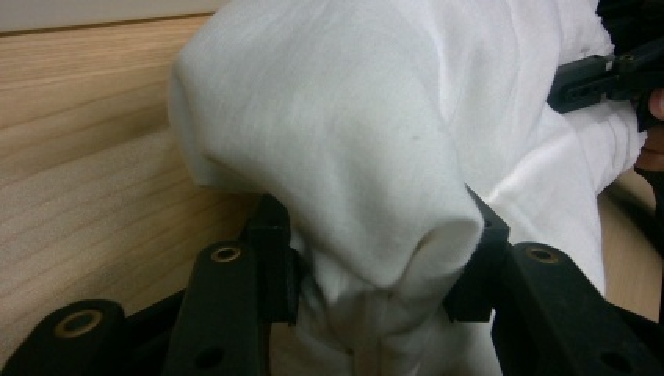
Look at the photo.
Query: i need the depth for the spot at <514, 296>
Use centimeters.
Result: 6.7
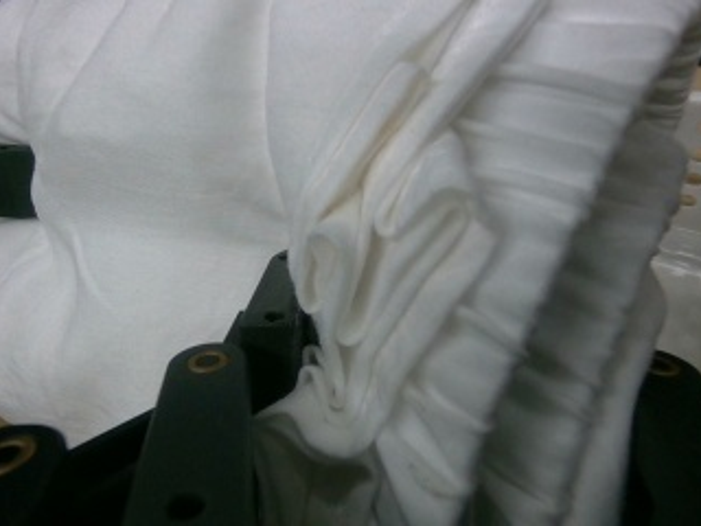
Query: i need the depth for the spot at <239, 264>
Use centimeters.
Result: 11.3
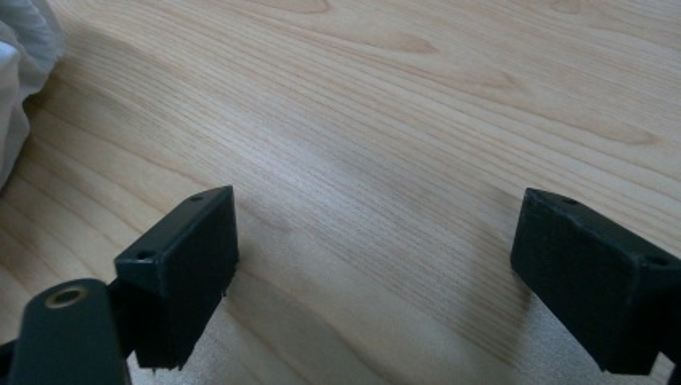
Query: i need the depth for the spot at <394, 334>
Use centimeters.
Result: 9.1
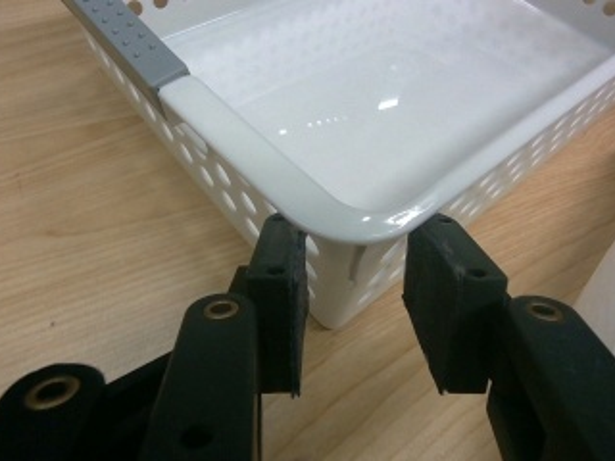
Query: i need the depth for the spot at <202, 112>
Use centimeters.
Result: 11.8
